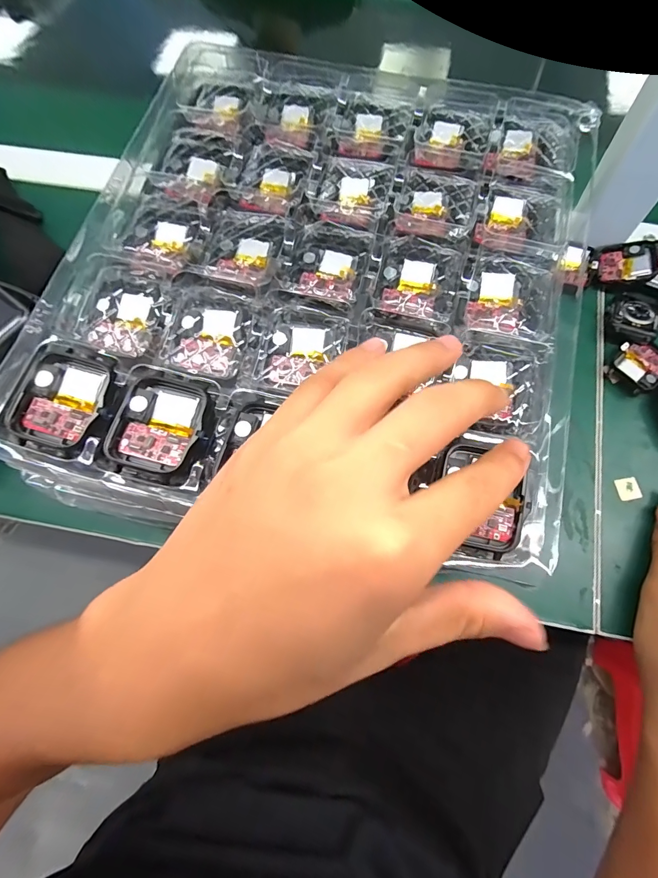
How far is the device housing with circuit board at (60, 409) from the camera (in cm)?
17.6
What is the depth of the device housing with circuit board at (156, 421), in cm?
17.4
